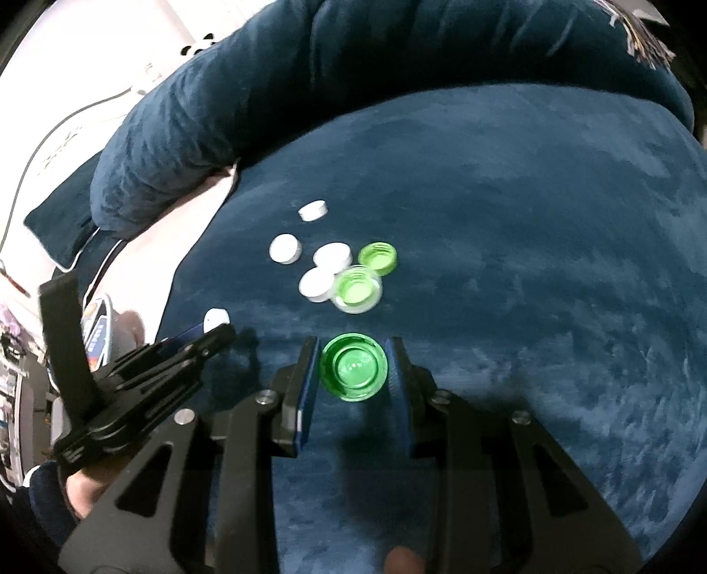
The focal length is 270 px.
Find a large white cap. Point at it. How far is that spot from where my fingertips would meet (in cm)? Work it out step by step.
Where the fingertips would meet: at (356, 365), depth ≈ 12.9 cm
Large white cap: at (315, 284), depth ≈ 21.9 cm
Forward = object depth - fingertip depth = 21.9 - 12.9 = 9.0 cm
Right of the fingertips ≈ -3.3 cm
Down from the fingertips ≈ -4.2 cm
Straight-line distance = √(forward² + right² + down²) = √(9.0² + (-3.3)² + (-4.2)²) = 10.5 cm
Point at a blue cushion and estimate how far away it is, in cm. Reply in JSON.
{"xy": [305, 62], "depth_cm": 29.2}
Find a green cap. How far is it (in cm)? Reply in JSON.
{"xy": [352, 363], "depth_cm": 12.1}
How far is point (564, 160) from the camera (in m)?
0.194
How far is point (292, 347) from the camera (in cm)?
21.4
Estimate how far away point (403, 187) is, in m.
0.261
